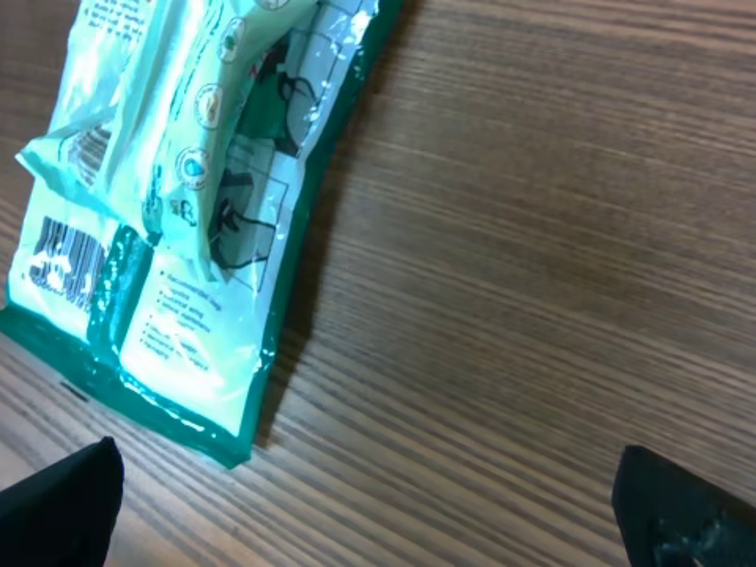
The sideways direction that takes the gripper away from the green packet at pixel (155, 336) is right.
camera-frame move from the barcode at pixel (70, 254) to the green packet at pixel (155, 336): 40 millimetres to the right, 33 millimetres down and 11 millimetres back
